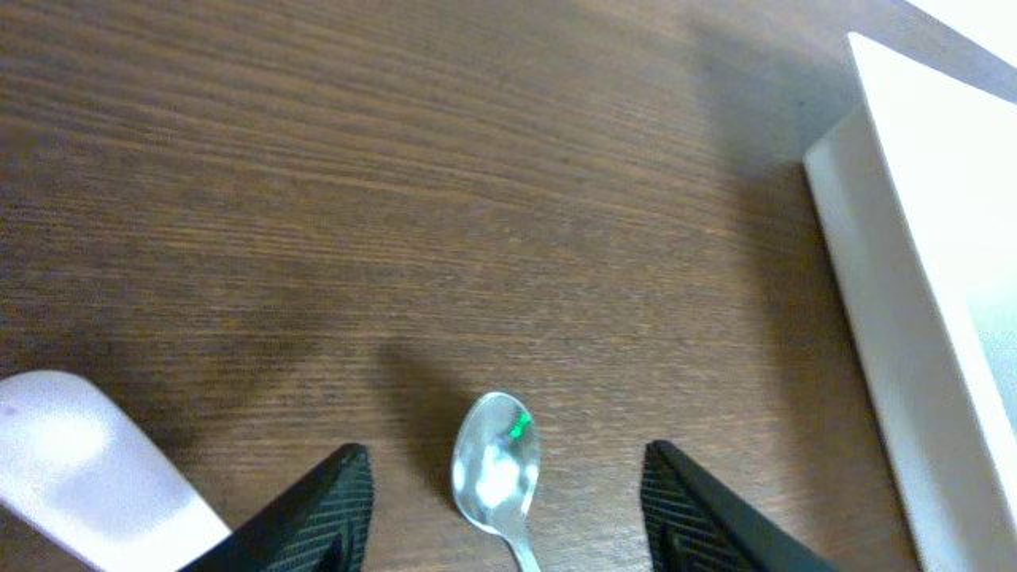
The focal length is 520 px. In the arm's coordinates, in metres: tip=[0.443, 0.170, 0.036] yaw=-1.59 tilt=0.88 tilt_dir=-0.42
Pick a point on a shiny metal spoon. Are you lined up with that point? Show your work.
Shiny metal spoon: at (496, 455)
Where the gripper would land if lowered straight down: (426, 468)
Gap right in the image ≈ 0.015 m
Gap up in the image ≈ 0.003 m
Image right, in the arm's axes = (cos(yaw), sin(yaw)) = (cos(-1.59), sin(-1.59)) = (-0.019, -1.000)
Image up, in the arm's axes = (-sin(yaw), cos(yaw)) = (1.000, -0.019)
Move = gap right × image right + gap up × image up = 0.015 × (-0.019, -1.000) + 0.003 × (1.000, -0.019) = (0.003, -0.015) m
Goal = tip + move = (0.443, 0.170) + (0.003, -0.015) = (0.446, 0.155) m
Length of the move = √(0.003² + (-0.015)²) = 0.015 m
Lined up (within 0.02 m)? 0.015 < 0.02, so yes
